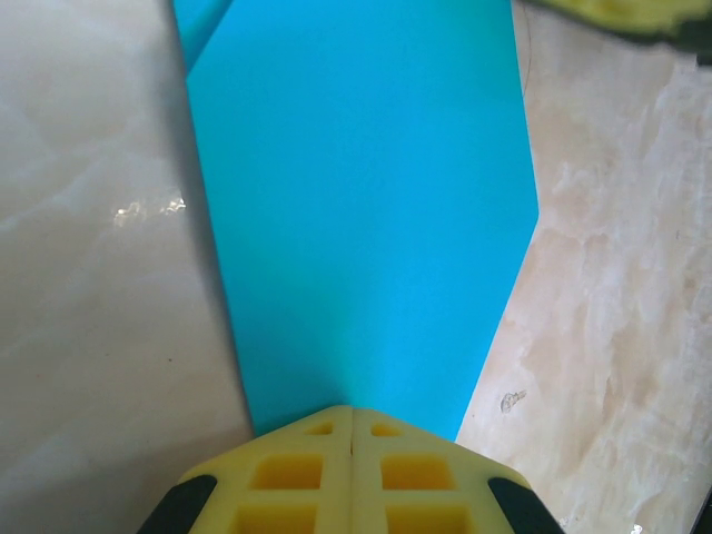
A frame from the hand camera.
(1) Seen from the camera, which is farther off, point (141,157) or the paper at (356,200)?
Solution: paper at (356,200)
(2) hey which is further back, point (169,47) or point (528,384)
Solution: point (528,384)
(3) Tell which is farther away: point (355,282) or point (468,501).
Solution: point (355,282)
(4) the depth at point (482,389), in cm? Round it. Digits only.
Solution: 13
